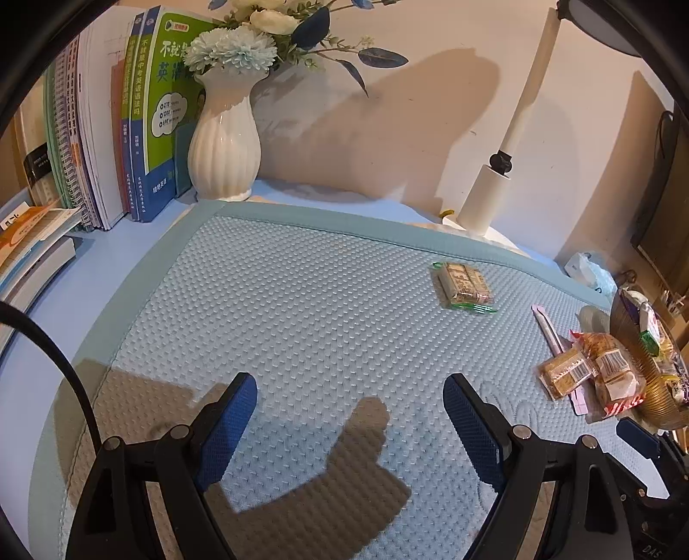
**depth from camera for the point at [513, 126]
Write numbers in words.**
twenty-four centimetres

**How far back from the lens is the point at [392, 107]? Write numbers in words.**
thirty centimetres

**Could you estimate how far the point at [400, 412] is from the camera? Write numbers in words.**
fourteen centimetres

